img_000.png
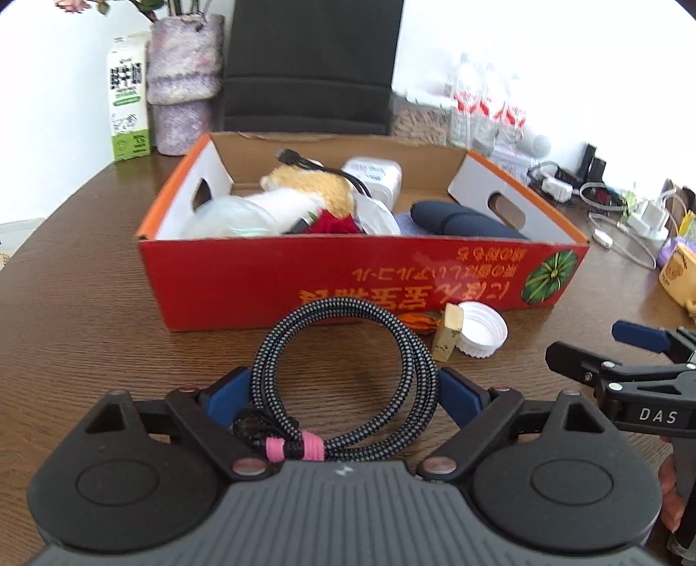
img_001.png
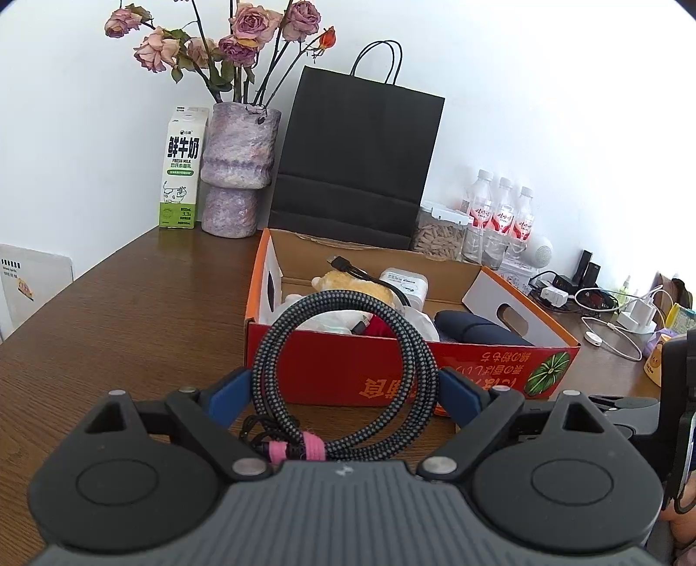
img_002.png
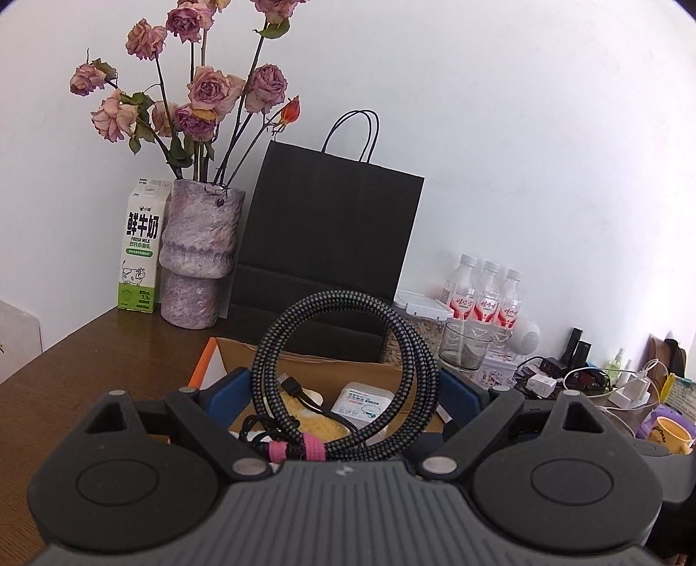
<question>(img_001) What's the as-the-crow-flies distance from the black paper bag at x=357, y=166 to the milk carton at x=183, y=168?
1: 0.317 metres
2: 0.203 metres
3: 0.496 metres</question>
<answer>1: 0.317 metres</answer>
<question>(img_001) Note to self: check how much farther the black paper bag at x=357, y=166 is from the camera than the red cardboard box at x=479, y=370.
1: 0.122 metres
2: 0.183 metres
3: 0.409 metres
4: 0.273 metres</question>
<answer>4: 0.273 metres</answer>
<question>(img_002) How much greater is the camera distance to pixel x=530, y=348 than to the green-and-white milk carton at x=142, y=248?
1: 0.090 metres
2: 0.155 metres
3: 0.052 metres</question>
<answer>2: 0.155 metres</answer>
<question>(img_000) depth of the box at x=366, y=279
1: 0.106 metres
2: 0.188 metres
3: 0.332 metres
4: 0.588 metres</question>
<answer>2: 0.188 metres</answer>
